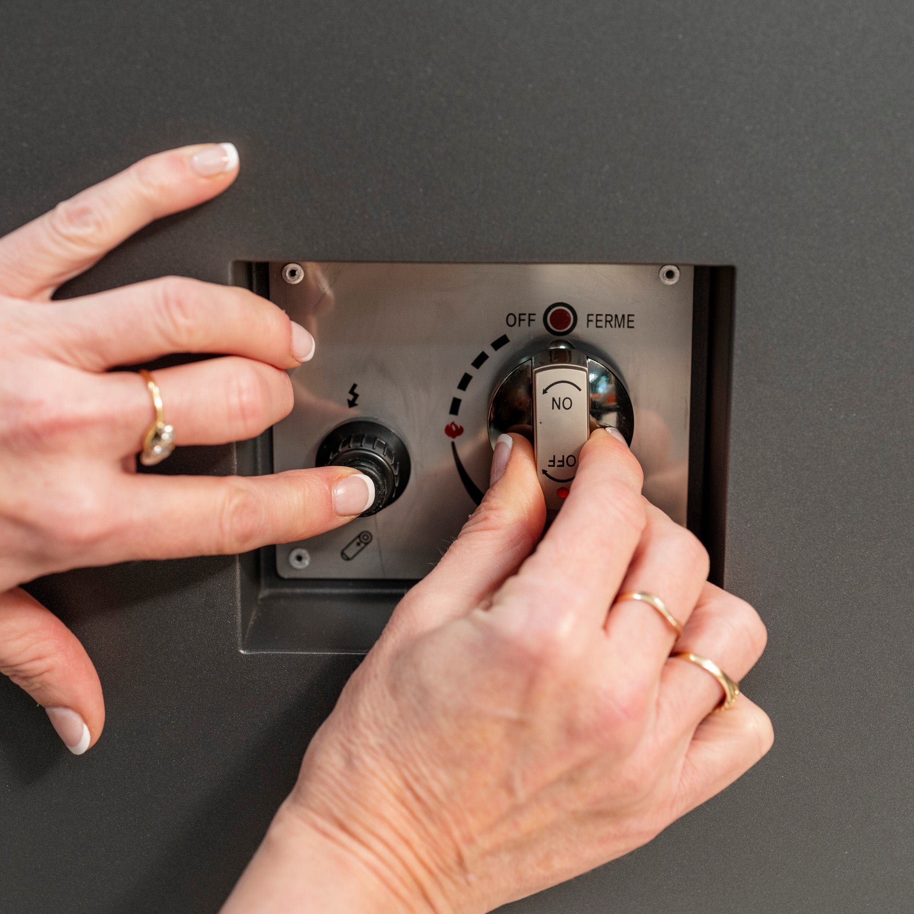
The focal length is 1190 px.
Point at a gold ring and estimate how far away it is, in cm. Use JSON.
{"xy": [157, 429], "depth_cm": 24.5}
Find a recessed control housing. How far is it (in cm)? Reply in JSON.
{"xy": [455, 381], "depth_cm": 29.0}
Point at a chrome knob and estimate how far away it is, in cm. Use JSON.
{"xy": [558, 411], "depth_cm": 27.1}
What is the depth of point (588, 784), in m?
0.24
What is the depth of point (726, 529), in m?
0.27
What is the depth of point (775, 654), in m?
0.27
